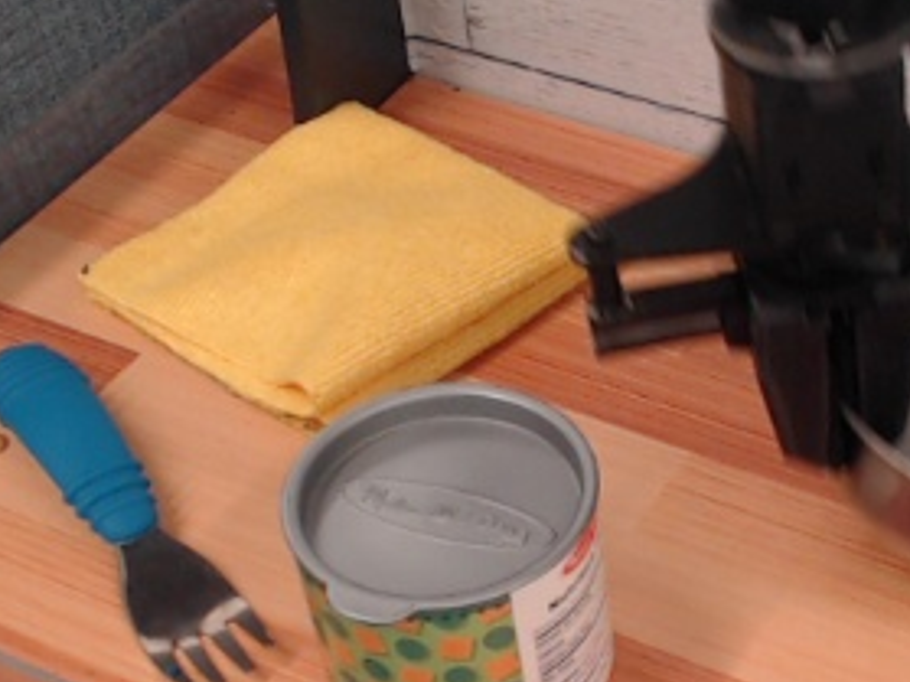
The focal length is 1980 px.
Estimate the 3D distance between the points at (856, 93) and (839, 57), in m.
0.017
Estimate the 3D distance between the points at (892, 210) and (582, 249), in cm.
6.1
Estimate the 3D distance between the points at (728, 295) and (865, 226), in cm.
3.4
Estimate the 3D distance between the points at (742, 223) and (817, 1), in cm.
5.5
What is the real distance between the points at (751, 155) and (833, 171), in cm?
2.0
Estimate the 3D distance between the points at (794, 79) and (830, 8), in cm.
1.4
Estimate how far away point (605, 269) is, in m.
0.394
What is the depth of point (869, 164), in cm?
37.6
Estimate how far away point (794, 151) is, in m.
0.371
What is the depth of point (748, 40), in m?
0.354
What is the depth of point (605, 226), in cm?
39.3
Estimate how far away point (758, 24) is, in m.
0.357
